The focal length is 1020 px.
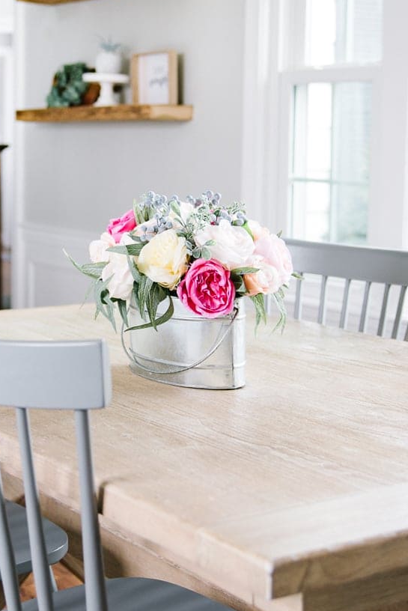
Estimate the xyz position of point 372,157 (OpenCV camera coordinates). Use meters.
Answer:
(0.53, -0.47, 3.24)

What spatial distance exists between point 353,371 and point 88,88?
2.68 metres

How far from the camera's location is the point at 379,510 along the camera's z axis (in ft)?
3.80

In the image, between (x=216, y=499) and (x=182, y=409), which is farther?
(x=182, y=409)

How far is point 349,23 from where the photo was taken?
132 inches

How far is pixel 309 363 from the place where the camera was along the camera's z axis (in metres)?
1.98

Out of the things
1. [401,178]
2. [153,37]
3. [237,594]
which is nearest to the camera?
[237,594]

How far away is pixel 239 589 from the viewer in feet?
3.44

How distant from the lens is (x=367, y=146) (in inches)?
132

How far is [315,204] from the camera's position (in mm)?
3546

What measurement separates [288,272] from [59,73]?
2928 mm

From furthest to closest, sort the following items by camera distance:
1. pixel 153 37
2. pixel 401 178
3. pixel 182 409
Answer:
pixel 153 37 > pixel 401 178 > pixel 182 409

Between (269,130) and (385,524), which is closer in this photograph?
(385,524)

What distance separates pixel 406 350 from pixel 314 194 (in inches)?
58.5

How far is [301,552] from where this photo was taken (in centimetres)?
103

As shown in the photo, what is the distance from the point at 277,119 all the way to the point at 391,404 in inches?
81.9

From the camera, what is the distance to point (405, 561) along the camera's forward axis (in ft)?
3.64

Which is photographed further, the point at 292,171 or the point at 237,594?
the point at 292,171

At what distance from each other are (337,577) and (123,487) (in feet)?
0.94

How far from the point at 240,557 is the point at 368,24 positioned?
8.50 feet

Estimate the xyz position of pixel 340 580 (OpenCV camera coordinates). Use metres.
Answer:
(0.14, 0.28, 1.05)

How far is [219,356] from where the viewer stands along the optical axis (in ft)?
5.70

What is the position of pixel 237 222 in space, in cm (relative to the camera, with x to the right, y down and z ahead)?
(6, -14, 175)
